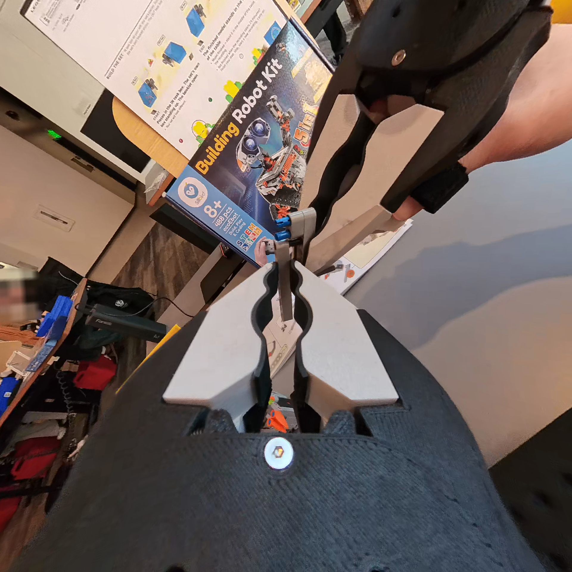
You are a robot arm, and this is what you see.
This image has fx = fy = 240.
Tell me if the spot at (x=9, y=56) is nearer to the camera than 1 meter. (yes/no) No
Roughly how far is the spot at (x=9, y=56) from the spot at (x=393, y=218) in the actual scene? Between the spot at (x=9, y=56) and the spot at (x=393, y=218), the distance is 4895 millimeters.
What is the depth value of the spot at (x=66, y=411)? The estimated depth of the spot at (x=66, y=411) from the camera is 2502 millimeters.
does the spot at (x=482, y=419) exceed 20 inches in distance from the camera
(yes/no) No
